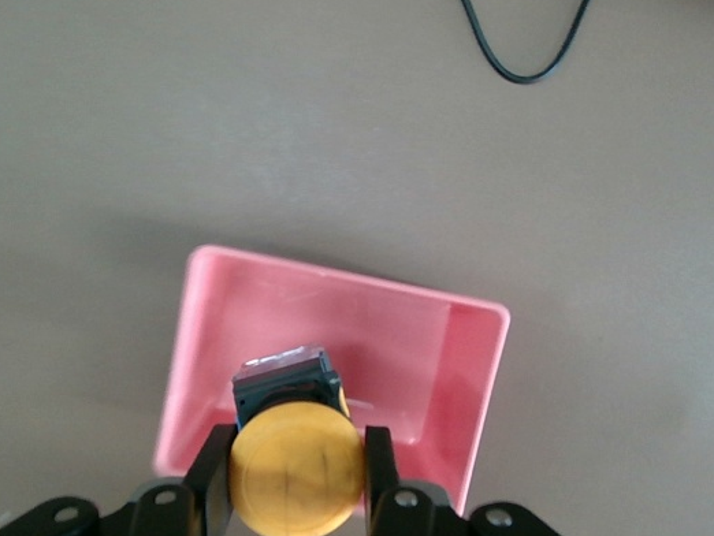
depth of the point located at (296,471)

14.2 cm

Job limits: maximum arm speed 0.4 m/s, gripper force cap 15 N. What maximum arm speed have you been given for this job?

My maximum arm speed for this job is 0.4 m/s.

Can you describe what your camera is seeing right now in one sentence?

My black gripper is holding a round yellow object with a dark, boxy part attached, over a pink rectangular bin on a plain grey surface, with a dark cable looping in at the top.

Find the depth of pixel (607,43).

29.6 cm

How far are the point located at (296,471) and pixel (286,389) from each other?

4.2 cm

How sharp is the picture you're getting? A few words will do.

Slightly soft and a bit grainy.

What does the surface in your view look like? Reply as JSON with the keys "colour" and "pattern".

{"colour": "grey", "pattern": "plain"}

How far does pixel (256,130) sit from pixel (607,43)?

20.1 cm

